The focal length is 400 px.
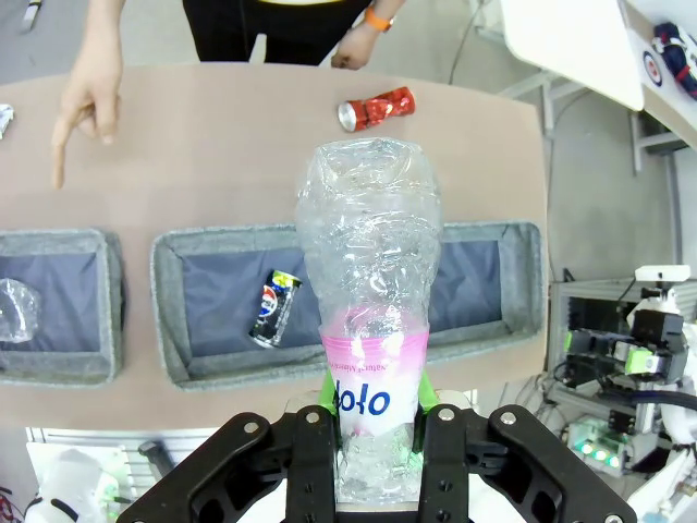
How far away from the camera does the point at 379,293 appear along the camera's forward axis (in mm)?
107

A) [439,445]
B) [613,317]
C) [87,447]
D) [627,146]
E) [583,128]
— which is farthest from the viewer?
[627,146]

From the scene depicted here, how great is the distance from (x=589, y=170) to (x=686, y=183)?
1.281 metres

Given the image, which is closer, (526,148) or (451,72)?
(526,148)

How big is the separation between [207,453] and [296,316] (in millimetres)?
532

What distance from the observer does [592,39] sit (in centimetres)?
87.5

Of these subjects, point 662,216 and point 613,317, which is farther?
point 662,216

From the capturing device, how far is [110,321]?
464 mm

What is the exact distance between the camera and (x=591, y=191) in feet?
6.817

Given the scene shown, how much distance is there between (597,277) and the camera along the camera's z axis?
209.7cm

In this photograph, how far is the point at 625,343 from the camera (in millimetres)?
386

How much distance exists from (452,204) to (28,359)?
0.793m

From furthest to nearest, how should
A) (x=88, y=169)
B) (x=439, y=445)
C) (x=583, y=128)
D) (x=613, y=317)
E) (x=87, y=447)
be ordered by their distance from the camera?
(x=583, y=128)
(x=613, y=317)
(x=87, y=447)
(x=88, y=169)
(x=439, y=445)

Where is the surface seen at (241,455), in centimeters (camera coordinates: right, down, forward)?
(-2.9, 4.8, 9.0)

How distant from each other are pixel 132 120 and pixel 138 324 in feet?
1.054

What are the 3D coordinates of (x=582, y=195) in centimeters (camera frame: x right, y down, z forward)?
(135.2, -42.4, 204.5)

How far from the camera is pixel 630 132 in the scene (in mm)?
2252

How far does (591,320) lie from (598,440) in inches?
35.69

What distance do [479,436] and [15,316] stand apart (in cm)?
65.4

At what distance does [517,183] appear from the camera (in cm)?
75.7

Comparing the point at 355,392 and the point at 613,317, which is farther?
the point at 613,317

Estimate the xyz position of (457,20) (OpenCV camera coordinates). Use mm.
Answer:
(548, -1297, 1743)

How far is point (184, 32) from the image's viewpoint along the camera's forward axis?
1330 mm
